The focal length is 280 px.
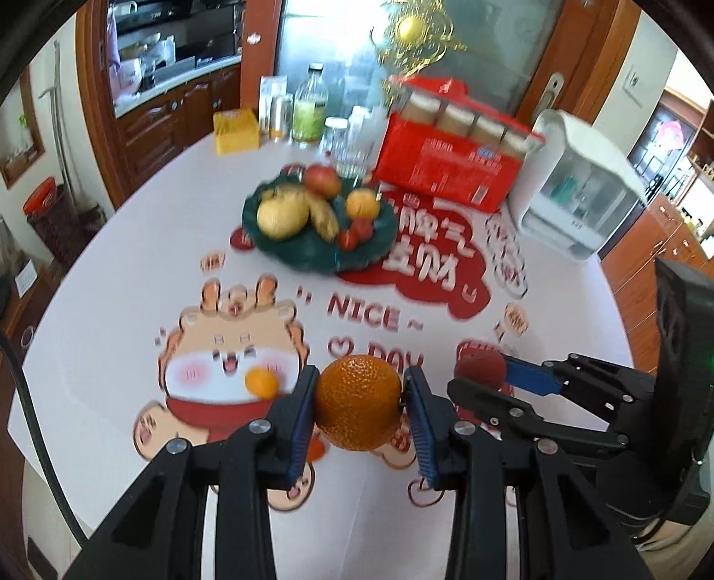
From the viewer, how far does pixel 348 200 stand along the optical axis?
0.423m

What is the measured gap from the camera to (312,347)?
0.321m

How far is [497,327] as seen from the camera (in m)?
0.391

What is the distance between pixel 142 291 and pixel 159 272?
0.125 ft

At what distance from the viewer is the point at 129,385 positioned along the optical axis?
24.0cm

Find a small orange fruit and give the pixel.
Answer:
(261, 382)

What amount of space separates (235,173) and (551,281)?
0.684 m

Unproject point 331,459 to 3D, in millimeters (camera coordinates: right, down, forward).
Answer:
(-26, 172, 251)

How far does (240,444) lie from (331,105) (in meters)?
0.718

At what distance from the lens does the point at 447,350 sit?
1.156ft

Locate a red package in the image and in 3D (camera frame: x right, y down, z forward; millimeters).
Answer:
[444, 168], at (169, -235, 493)

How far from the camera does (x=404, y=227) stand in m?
0.480

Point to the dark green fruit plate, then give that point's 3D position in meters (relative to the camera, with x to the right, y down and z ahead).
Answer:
[313, 258], at (-0.060, -0.044, 0.391)

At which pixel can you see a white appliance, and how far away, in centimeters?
[585,189], 43.0 centimeters

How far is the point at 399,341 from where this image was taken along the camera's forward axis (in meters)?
0.348

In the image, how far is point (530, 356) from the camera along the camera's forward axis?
372mm

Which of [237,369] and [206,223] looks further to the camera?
[206,223]

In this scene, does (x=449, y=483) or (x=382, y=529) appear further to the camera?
(x=382, y=529)

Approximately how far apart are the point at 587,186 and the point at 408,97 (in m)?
0.415

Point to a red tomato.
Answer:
(314, 449)

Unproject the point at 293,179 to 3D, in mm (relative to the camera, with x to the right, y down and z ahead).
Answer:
(-112, -198, 469)

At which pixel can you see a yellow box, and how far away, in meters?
(236, 131), 0.516 meters

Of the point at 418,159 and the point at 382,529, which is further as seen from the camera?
the point at 418,159
